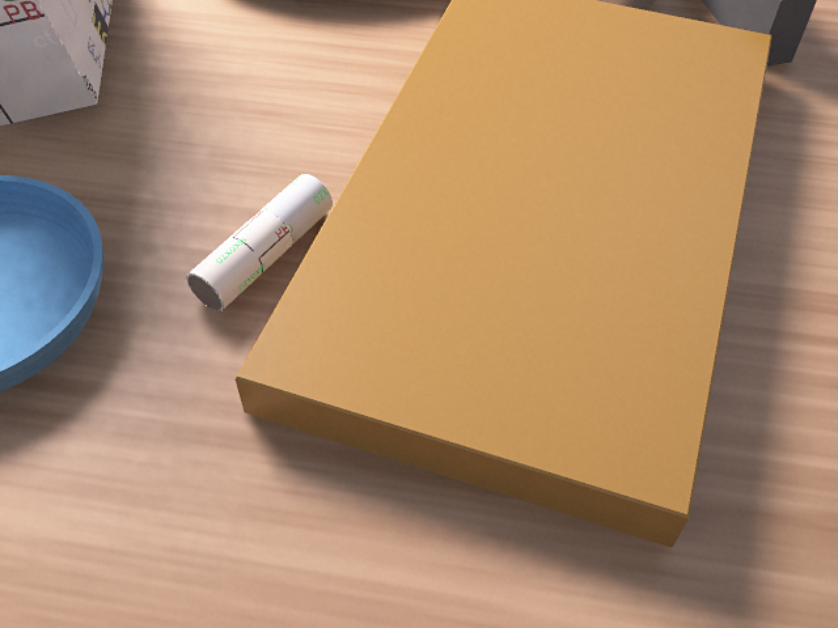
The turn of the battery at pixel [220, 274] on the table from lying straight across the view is 55 degrees.
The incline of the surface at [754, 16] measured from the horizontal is 90 degrees.
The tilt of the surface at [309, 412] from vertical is 0 degrees.
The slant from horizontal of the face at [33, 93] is 90 degrees.
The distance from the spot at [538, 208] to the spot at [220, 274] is 12 centimeters.
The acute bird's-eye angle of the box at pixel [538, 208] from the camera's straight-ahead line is 19 degrees.
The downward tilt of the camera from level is 52 degrees.
